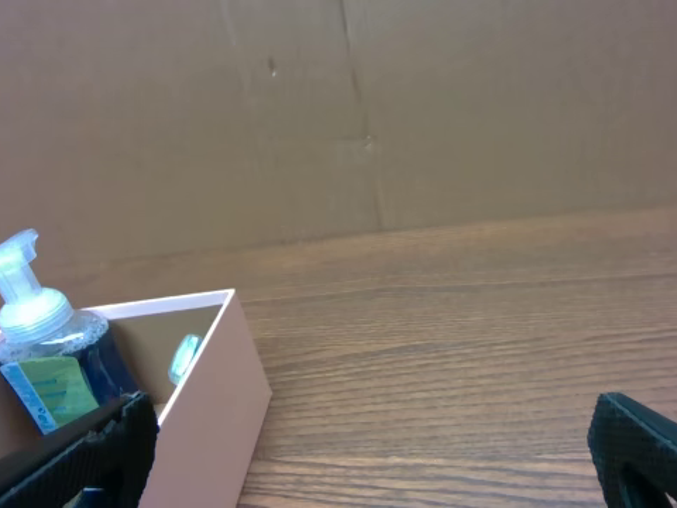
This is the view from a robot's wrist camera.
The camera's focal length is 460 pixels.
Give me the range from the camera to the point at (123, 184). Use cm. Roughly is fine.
68

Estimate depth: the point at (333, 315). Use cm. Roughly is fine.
48

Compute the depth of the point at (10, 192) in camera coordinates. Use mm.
727

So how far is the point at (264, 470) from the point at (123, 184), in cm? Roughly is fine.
51

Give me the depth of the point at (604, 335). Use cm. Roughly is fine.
36

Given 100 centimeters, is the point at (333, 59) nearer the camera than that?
yes

